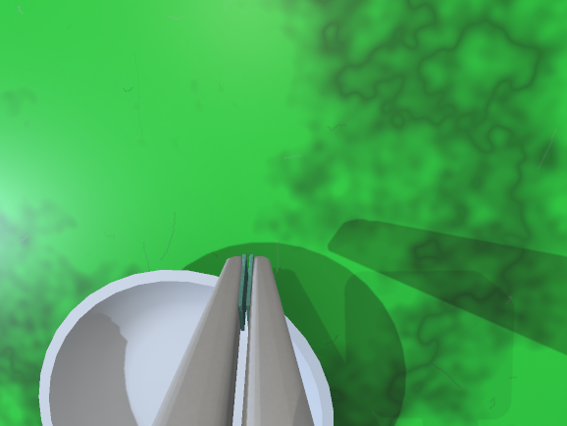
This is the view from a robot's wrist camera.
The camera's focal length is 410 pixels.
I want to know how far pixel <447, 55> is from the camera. 0.110 metres
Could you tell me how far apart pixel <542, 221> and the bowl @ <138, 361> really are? 0.124 metres
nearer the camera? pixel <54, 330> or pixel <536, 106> pixel <536, 106>
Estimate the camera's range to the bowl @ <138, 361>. 0.127 metres
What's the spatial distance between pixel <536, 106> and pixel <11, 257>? 0.159 metres
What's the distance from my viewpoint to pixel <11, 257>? 0.131 metres
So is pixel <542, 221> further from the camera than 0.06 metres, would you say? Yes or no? yes
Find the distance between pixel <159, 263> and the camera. 0.126 metres
